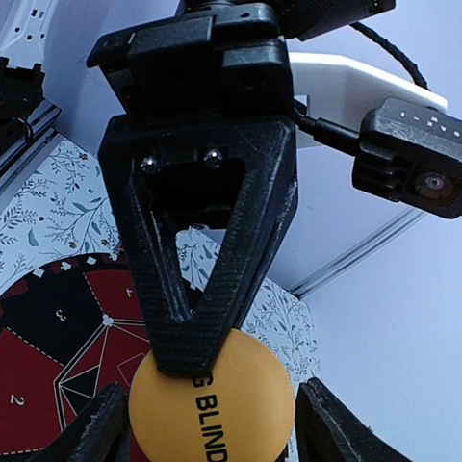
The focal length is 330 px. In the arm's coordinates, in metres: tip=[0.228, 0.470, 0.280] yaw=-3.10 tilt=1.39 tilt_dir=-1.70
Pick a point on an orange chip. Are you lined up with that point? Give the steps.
Orange chip: at (221, 428)
Going straight down, the gripper lands at: (213, 397)
Error right in the image ~ -0.005 m (as if seen from straight overhead; perspective puts the point's pixel right of the landing spot)
Error up in the image ~ -0.014 m
Image right, in the arm's axes = (cos(yaw), sin(yaw)) = (cos(-3.10), sin(-3.10)) = (-0.999, -0.042)
Image up, in the arm's axes = (-sin(yaw), cos(yaw)) = (0.042, -0.999)
Move = error right * image right + error up * image up = -0.005 * (-0.999, -0.042) + (-0.014) * (0.042, -0.999) = (0.004, 0.014) m
Goal = tip + move = (0.228, 0.470) + (0.004, 0.014) = (0.232, 0.484) m
Distance to move = sqrt(0.004**2 + 0.014**2) = 0.015 m
Lined up (within 0.02 m)? 0.015 < 0.02, so yes
